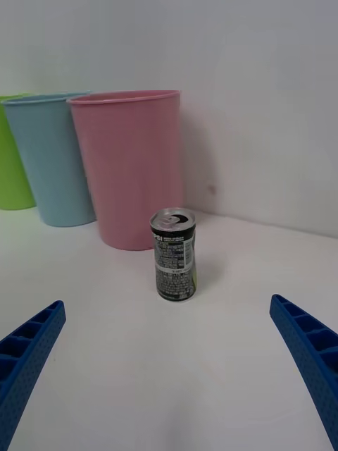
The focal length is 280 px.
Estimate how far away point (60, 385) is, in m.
0.253
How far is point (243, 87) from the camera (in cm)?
41.4
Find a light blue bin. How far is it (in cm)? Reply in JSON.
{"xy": [46, 138], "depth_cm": 44.4}
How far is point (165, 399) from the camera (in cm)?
23.6
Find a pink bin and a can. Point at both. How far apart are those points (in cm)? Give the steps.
Pink bin: pixel (132, 160), depth ≈ 37.4 cm
Can: pixel (174, 235), depth ≈ 28.9 cm
Difference across the image ≈ 11.3 cm
Depth difference = 37.4 - 28.9 = 8.5 cm
Total distance = √(difference across the image² + depth difference²) = √(11.3² + 8.5²) = 14.1 cm
